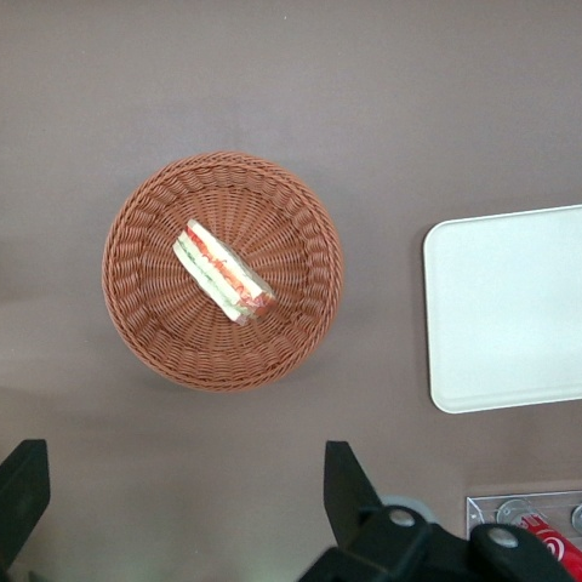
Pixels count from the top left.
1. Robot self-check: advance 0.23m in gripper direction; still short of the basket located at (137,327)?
Yes
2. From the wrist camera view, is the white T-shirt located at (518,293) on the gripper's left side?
I can't tell, because I don't see any white T-shirt.
